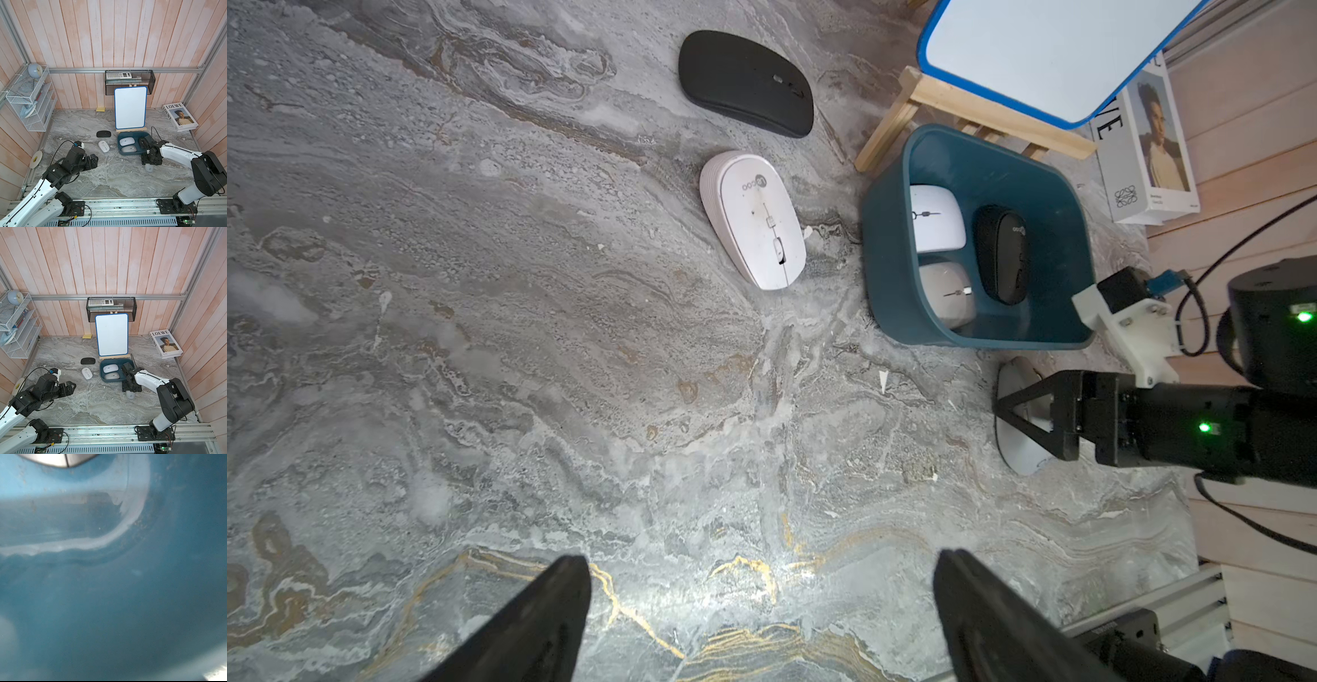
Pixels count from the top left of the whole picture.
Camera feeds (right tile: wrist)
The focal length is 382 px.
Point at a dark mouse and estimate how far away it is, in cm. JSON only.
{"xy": [1002, 254], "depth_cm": 37.2}
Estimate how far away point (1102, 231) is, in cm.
50.7
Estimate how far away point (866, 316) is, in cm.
31.8
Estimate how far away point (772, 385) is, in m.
0.27
